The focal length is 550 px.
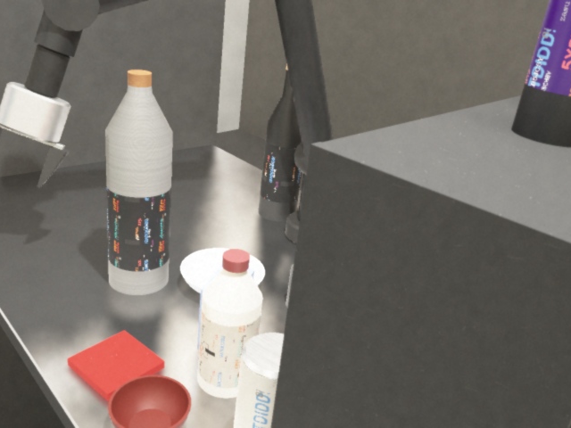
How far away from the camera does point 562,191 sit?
1.142 ft

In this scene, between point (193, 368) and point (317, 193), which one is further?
point (193, 368)

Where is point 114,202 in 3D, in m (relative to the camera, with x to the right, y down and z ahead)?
(-0.231, -0.015, 0.741)

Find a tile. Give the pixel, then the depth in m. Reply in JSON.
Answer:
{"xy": [114, 363], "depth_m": 0.648}

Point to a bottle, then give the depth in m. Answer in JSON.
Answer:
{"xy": [280, 160], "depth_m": 1.021}

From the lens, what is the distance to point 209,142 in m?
1.438

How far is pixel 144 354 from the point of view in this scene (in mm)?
669

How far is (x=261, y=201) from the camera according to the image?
107.5 cm

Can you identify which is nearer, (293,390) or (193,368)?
(293,390)

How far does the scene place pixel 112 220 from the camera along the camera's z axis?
2.478ft

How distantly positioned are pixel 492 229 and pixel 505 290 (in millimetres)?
35

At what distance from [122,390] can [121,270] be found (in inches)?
9.07

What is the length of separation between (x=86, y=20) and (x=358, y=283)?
56.2 cm

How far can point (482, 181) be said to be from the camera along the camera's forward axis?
348 millimetres

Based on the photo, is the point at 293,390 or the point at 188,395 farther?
the point at 188,395

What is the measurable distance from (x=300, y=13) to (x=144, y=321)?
0.493 meters

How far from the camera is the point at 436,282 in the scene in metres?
0.335

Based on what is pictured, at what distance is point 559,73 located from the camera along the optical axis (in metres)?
0.428

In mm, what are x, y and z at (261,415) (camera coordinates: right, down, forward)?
(-22, 191, 522)
